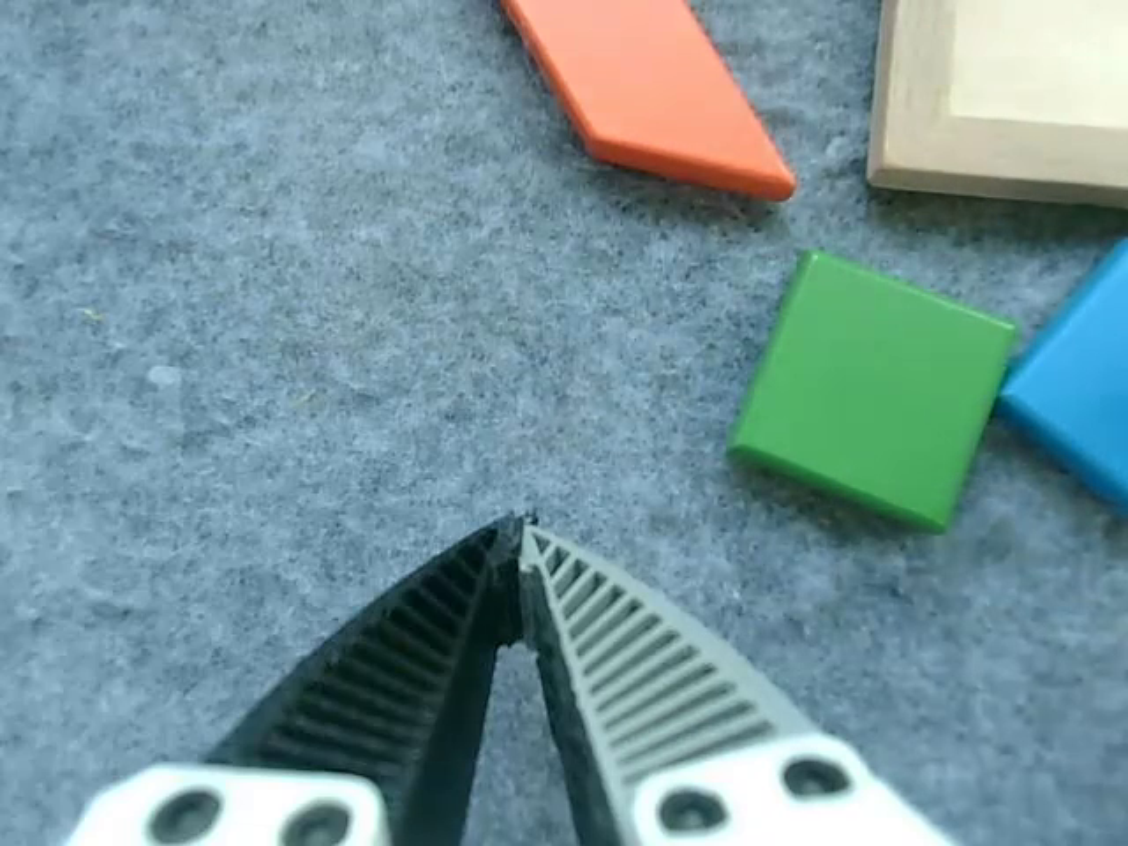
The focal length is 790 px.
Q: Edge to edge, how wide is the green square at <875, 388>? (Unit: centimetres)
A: I'd estimate 3.5 cm.
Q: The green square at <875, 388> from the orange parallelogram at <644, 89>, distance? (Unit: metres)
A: My estimate is 0.061 m.
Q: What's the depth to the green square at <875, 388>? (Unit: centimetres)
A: 12.4 cm from the camera.
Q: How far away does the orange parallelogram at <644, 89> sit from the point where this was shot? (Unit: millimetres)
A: Approximately 131 mm.
